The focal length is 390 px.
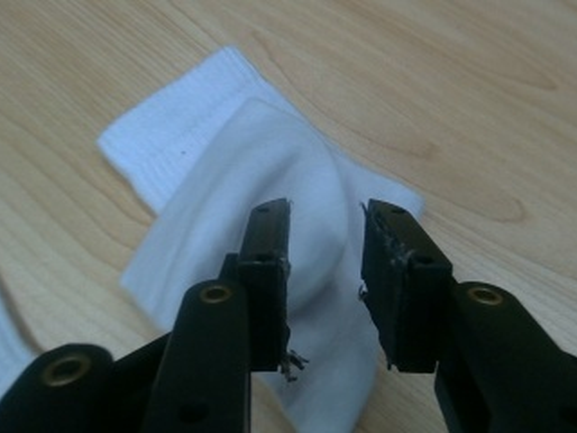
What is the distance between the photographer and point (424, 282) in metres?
0.07

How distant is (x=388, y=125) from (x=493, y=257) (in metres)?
0.07

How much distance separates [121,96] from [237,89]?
5.0 cm

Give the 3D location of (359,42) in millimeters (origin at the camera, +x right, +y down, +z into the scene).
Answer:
(33, -80, 179)

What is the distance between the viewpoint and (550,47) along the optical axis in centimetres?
17.9

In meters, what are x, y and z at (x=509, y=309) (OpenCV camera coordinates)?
(0.038, 0.016, 0.066)

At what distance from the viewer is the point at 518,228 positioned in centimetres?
14.9

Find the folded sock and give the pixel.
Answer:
[267, 181]

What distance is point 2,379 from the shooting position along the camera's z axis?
12.6cm

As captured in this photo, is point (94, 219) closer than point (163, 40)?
Yes

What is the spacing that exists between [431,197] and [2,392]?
163 mm

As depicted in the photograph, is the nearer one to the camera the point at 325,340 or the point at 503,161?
the point at 325,340

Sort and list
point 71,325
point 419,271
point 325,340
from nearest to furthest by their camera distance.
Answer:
point 419,271, point 325,340, point 71,325

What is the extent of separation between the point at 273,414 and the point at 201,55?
0.15 metres

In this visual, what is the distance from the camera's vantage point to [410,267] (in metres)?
0.07

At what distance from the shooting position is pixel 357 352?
0.12 m

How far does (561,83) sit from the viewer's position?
0.566ft

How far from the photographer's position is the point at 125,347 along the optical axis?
133 millimetres
